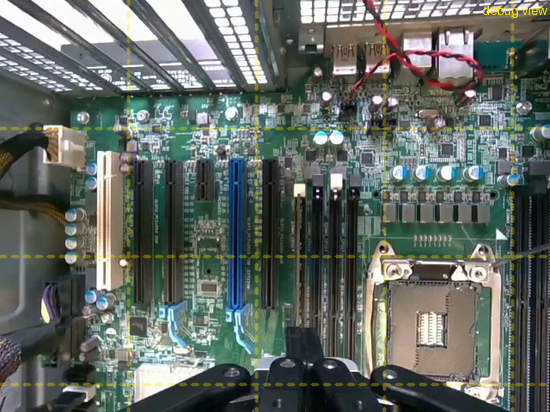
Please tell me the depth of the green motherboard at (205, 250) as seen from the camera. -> 8.5 inches
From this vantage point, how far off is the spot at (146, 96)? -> 8.6 inches
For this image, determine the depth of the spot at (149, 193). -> 8.4 inches
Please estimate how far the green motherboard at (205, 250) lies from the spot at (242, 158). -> 2.5 inches
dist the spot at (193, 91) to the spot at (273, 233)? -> 4.0 inches
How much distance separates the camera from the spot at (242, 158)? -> 8.3 inches
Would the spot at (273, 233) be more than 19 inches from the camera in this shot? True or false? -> False
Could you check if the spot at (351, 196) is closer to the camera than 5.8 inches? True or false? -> False
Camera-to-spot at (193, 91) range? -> 8.4 inches
